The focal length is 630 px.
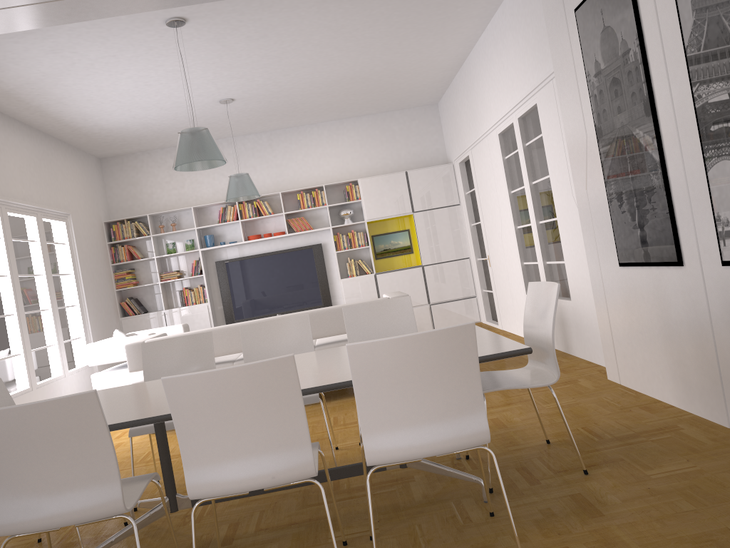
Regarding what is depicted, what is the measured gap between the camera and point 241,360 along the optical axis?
5759mm

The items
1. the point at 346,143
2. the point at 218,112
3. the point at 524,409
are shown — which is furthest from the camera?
the point at 346,143

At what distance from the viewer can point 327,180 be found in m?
9.99

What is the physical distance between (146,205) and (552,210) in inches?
254

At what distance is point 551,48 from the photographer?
483cm

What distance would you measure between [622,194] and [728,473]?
1857 millimetres

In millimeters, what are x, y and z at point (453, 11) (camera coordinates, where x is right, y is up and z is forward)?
(873, 2466, 6265)

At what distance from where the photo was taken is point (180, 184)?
988 centimetres

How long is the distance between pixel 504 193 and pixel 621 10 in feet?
12.1

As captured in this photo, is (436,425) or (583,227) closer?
(436,425)

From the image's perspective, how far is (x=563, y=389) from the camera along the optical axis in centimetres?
479

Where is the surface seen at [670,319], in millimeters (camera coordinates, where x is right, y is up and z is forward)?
(1824, -349, 3775)

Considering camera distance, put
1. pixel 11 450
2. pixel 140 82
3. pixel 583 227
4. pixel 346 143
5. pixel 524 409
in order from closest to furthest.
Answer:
pixel 11 450 < pixel 524 409 < pixel 583 227 < pixel 140 82 < pixel 346 143

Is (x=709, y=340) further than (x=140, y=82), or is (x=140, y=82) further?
(x=140, y=82)

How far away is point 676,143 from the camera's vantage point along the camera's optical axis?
133 inches

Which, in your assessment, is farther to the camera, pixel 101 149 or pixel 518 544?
pixel 101 149

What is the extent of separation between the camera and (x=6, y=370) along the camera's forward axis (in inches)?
244

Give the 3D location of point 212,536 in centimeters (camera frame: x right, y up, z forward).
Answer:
(-76, -136, 313)

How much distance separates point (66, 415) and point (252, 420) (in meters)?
0.64

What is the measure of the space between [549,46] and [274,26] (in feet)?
8.12

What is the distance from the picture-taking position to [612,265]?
444 cm

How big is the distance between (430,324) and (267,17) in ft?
17.8

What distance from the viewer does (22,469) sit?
2.24 m
